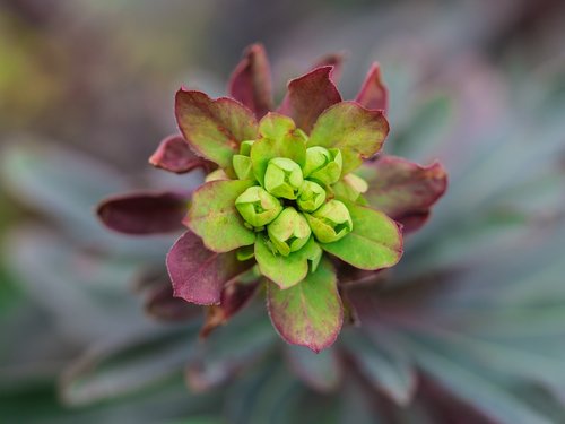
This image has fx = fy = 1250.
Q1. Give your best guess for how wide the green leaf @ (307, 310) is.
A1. 1.5 cm.

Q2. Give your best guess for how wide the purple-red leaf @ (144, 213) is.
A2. 0.9 cm.

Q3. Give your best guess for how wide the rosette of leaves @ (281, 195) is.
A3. 6.2 cm.

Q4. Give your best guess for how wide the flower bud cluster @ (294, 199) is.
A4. 2.0 cm.

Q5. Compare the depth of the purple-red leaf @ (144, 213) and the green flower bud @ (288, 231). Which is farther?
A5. The purple-red leaf.

